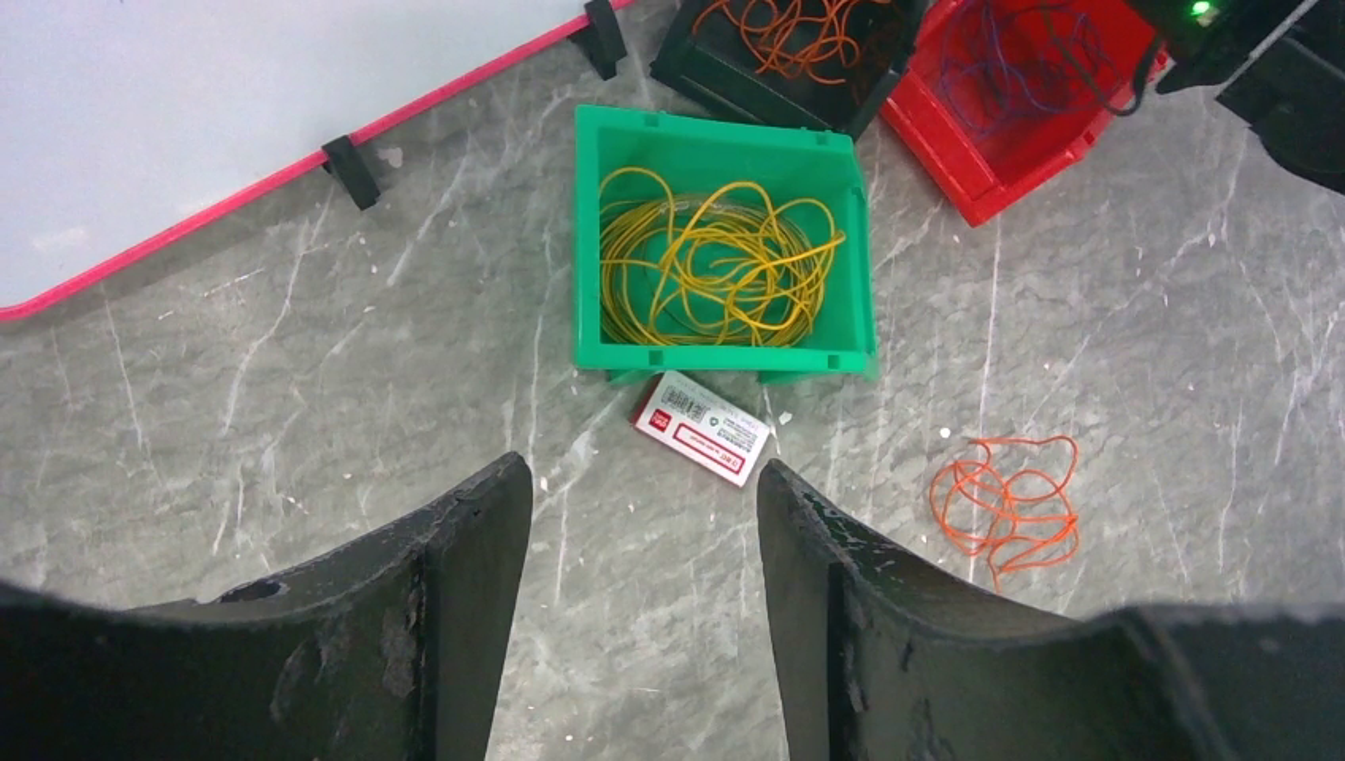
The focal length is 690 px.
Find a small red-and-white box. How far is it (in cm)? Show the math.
Location: (684, 416)
Edges: (685, 456), (718, 397)
Apparent size = sqrt((718 - 685)^2 + (456 - 397)^2) = 68 px
Actual size ≈ 3.7 cm
Depth = focal length * actual size / apparent size = 690 * 3.7 / 68 = 37.5 cm
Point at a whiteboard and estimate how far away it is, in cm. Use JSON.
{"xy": [170, 95], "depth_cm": 28.4}
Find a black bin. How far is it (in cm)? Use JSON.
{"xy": [708, 64], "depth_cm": 37.2}
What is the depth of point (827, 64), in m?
0.434
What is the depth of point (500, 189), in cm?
37.3
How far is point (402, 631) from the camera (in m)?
0.078
